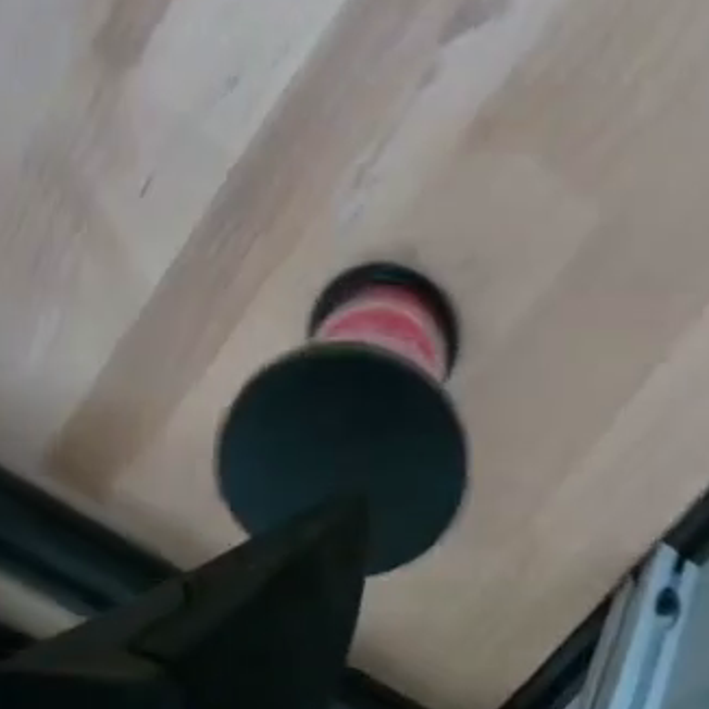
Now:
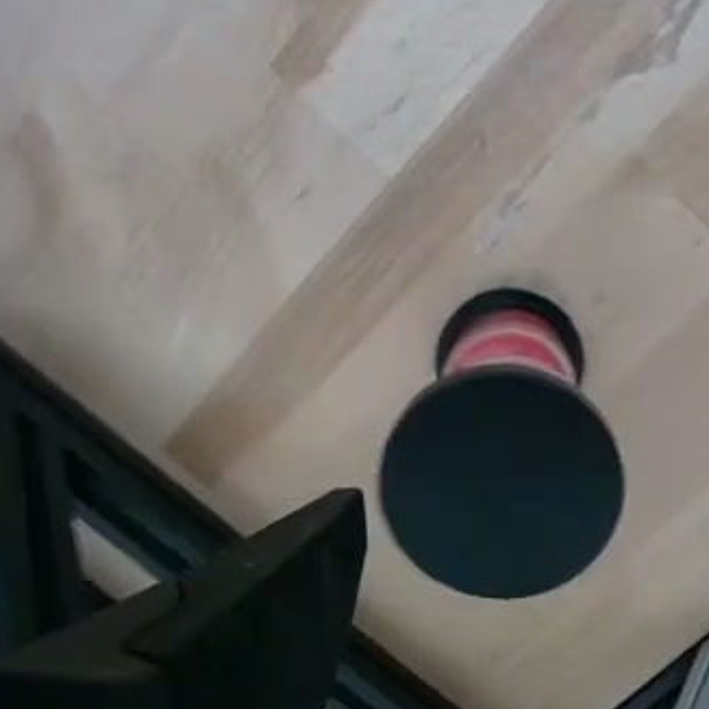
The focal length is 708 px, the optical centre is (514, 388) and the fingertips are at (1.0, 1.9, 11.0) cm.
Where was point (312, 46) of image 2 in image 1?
[133, 20]
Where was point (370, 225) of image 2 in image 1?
[225, 208]
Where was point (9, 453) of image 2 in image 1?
out of view
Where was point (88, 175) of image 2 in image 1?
out of view
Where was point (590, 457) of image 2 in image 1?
[422, 428]
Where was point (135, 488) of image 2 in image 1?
[12, 510]
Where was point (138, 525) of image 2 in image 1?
[18, 548]
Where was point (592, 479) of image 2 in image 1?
[428, 449]
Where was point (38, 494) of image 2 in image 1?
out of view
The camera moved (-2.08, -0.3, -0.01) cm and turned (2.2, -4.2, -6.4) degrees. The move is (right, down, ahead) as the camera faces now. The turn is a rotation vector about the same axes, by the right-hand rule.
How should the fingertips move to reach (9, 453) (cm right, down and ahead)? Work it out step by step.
Match in image 1: out of view, so can't triangulate
Estimated depth ≈ 19.8 cm
Right of the camera ≈ -14.3 cm
Down from the camera ≈ 1.9 cm
Offset = (right, down, depth) - fingertips = (-14.3, 1.9, 19.8) - (1.0, 1.9, 11.0) = (-15.3, 0.0, 8.8) cm
Is that point where the fingertips would close? no
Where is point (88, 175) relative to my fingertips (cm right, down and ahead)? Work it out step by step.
Match in image 1: out of view, so can't triangulate
Estimated depth ≈ 21.3 cm
Right of the camera ≈ -13.0 cm
Down from the camera ≈ -6.5 cm
Offset = (right, down, depth) - fingertips = (-13.0, -6.5, 21.3) - (1.0, 1.9, 11.0) = (-14.0, -8.4, 10.3) cm
Is that point where the fingertips would close? no
